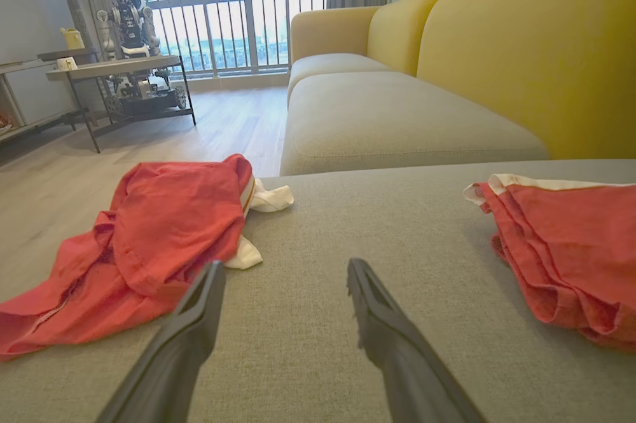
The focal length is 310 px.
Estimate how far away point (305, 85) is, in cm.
123.8
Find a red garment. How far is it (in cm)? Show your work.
Pixel: (127, 265)
Endpoints: (22, 354), (244, 158)
Apparent size = √((244 - 22)² + (354 - 158)²) = 296 px
Real size ≈ 26.3 cm
Distance from the camera = focal length × real size / apparent size = 310 × 26.3 / 296 = 27.5 cm
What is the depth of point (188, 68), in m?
3.244
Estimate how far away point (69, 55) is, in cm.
214.5
